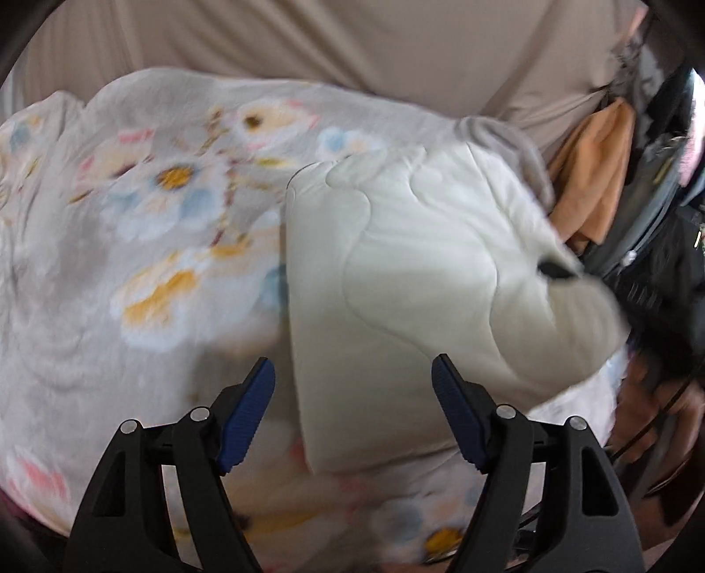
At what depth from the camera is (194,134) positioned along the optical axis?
1.295ft

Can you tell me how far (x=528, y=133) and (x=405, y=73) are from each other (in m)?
0.375

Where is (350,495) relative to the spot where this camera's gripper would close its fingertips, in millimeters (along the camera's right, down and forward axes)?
(1, 171, 83)

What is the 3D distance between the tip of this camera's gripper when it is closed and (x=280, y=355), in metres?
0.163

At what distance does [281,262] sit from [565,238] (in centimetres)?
79.7

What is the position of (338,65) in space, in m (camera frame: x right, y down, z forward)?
(-0.027, -0.523, 0.480)

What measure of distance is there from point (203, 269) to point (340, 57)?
55.4cm

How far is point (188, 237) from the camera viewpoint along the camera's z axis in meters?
0.305

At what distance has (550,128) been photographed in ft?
1.705

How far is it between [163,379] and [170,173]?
0.328 m

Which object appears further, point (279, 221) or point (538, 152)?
point (538, 152)

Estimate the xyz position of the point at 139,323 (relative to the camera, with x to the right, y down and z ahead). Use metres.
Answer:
(-0.236, 0.039, 0.235)

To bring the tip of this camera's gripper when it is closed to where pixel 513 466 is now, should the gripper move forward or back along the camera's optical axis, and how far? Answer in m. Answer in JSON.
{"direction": "back", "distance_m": 0.084}

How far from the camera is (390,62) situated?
1.546 feet

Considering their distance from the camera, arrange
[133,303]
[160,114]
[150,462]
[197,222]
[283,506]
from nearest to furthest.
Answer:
[150,462] < [283,506] < [133,303] < [197,222] < [160,114]

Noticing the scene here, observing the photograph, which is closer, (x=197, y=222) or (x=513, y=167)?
(x=197, y=222)

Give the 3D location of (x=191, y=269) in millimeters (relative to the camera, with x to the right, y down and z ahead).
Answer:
(-190, -22, 285)

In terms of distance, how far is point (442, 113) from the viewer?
624mm

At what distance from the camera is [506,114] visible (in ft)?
1.757

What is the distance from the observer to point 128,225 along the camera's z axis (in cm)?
28.3

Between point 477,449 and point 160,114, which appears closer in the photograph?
point 477,449

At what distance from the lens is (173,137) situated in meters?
0.379

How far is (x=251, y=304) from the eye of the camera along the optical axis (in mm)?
289

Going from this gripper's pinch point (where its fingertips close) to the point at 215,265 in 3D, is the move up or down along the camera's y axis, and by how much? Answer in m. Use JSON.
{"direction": "up", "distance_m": 0.063}

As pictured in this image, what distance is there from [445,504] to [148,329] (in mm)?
384

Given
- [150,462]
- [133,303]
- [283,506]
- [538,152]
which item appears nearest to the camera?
[150,462]

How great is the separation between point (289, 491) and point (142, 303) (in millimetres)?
259
